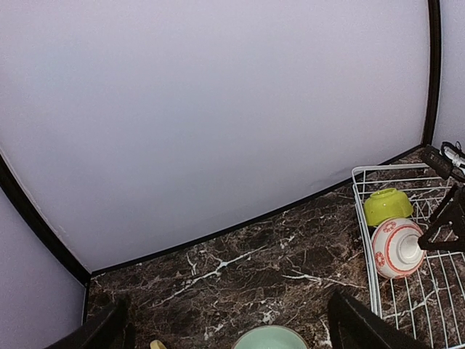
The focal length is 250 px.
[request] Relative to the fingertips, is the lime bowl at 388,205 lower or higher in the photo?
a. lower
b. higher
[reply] b. higher
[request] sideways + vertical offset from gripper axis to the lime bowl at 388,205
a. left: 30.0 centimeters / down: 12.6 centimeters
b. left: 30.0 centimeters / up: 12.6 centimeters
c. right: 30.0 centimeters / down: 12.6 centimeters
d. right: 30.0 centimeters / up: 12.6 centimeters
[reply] c. right: 30.0 centimeters / down: 12.6 centimeters
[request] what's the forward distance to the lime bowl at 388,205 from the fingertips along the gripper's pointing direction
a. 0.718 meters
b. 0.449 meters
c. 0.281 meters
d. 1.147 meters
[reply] c. 0.281 meters
